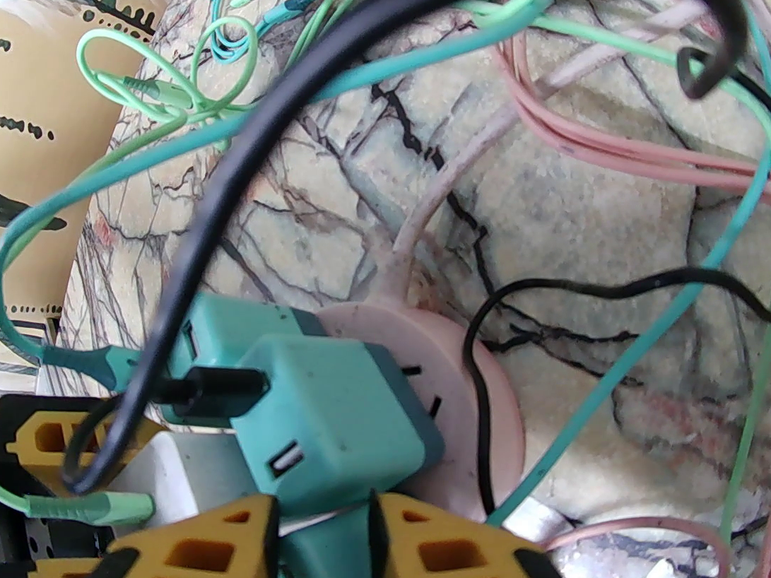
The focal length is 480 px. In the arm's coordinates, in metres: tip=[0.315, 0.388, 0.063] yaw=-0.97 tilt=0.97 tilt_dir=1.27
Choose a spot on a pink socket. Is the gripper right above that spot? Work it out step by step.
Pink socket: pixel (504, 408)
Where the gripper would land: (341, 477)
Gap right in the picture ≈ 0.013 m
Gap up in the picture ≈ 0.008 m
Picture right, in the arm's axes = (cos(yaw), sin(yaw)) = (cos(-0.97), sin(-0.97)) = (0.565, -0.825)
Picture up, in the arm's axes = (-sin(yaw), cos(yaw)) = (0.825, 0.565)
Move = gap right · picture right + gap up · picture up = 0.013 · (0.565, -0.825) + 0.008 · (0.825, 0.565) = (0.014, -0.006) m
Goal = tip + move = (0.315, 0.388) + (0.014, -0.006) = (0.329, 0.382) m
Length of the move = √(0.014² + (-0.006)²) = 0.015 m
Lined up (within 0.02 m)? 0.015 < 0.02, so yes
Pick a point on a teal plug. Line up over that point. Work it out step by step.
Teal plug: pixel (340, 423)
Where the gripper would land: (341, 477)
Gap right in the picture ≈ -0.003 m
Gap up in the picture ≈ 0.012 m
Picture right, in the arm's axes = (cos(yaw), sin(yaw)) = (cos(-0.97), sin(-0.97)) = (0.565, -0.825)
Picture up, in the arm's axes = (-sin(yaw), cos(yaw)) = (0.825, 0.565)
Move = gap right · picture right + gap up · picture up = -0.003 · (0.565, -0.825) + 0.012 · (0.825, 0.565) = (0.008, 0.009) m
Goal = tip + move = (0.315, 0.388) + (0.008, 0.009) = (0.323, 0.397) m
Length of the move = √(0.008² + 0.009²) = 0.012 m
Lined up before the move (within 0.02 m)? 0.012 < 0.02, so yes
